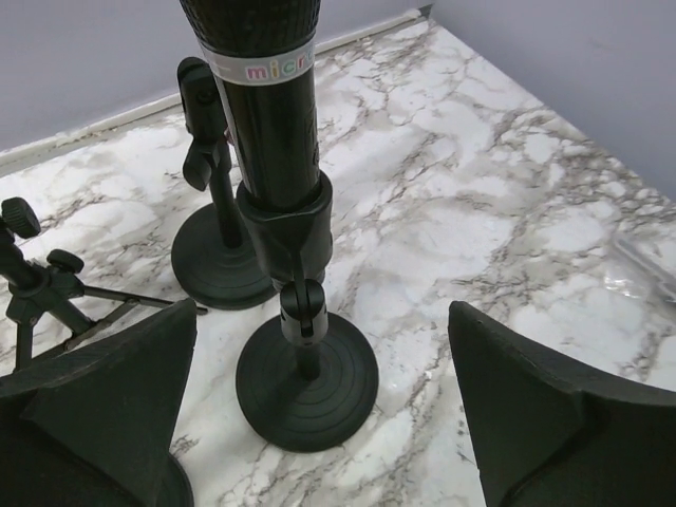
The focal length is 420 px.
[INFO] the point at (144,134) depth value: 0.453 m
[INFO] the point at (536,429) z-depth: 0.082 m
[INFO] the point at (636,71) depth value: 0.474 m
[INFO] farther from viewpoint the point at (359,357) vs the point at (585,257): the point at (585,257)
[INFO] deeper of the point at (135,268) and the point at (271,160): the point at (135,268)
